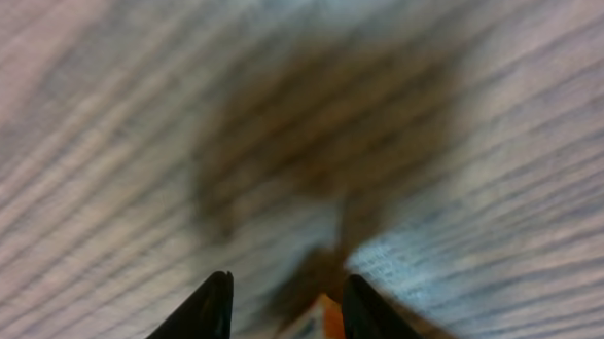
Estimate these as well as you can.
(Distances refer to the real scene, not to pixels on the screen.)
Operator: How much is the distance from the point at column 29, row 322 to the point at column 207, row 5?
Robot: Roughly 13.9 centimetres
Operator: Need to know if the point at column 348, row 68 is further from the camera than the point at column 29, row 322. Reply YES or NO.
Robot: NO
Operator: Please give distance of the point at column 348, row 68 from the point at column 140, row 62.
Robot: Roughly 5.8 centimetres
